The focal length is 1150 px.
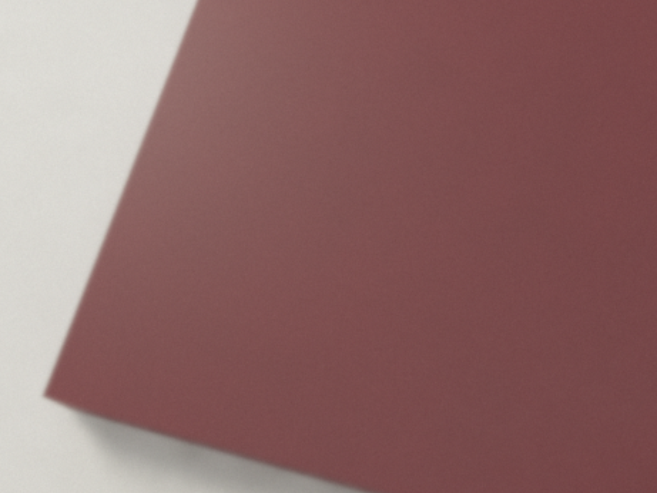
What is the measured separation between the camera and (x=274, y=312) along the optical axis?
153 millimetres

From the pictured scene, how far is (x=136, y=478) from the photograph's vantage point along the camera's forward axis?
0.159 metres

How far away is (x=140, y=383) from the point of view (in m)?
0.156

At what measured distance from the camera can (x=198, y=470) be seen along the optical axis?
156 millimetres

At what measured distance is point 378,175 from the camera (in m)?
0.156

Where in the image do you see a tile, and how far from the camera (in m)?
(505, 218), 0.148 m

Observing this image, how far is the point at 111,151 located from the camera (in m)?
0.181

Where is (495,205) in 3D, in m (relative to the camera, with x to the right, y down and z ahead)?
(0.022, -0.005, 0.149)

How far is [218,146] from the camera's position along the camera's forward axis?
166 mm

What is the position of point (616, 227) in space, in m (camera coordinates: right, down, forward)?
(0.036, -0.002, 0.142)

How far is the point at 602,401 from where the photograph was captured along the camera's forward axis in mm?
135
